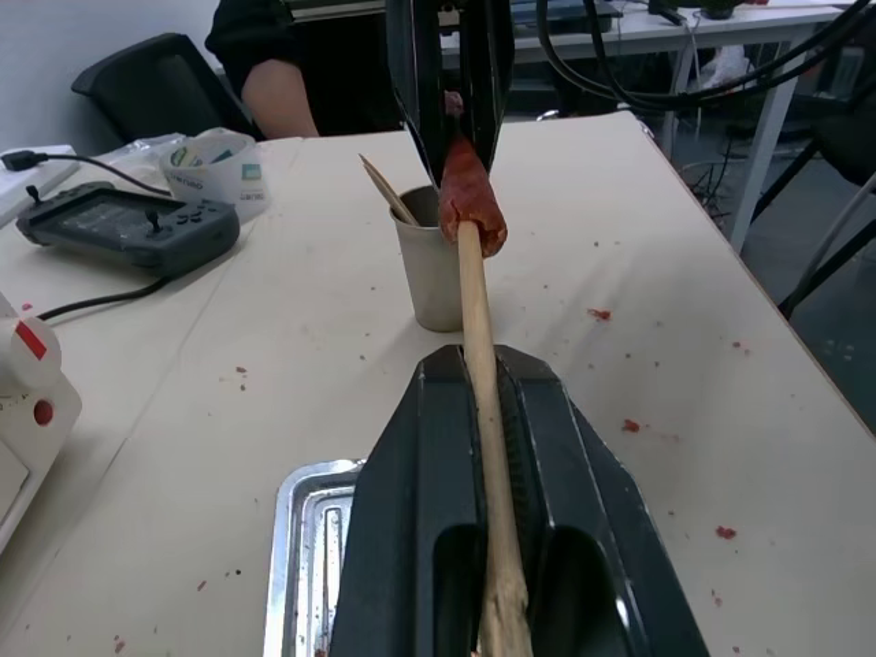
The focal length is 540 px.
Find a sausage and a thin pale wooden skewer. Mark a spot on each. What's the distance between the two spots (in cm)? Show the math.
Sausage: at (467, 199), depth: about 12.9 cm
Thin pale wooden skewer: at (381, 184), depth: about 33.0 cm
Gap in the image plane: about 7.1 cm
Depth gap = 33.0 - 12.9 = 20.1 cm
Distance = sqrt(gap in the image plane^2 + depth gap^2) = sqrt(7.1^2 + 20.1^2) = 21.3 cm
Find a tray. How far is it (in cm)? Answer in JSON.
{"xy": [315, 498], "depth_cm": 25.9}
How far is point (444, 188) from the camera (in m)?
0.136
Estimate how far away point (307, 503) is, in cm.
25.9
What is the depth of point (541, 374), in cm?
7.9
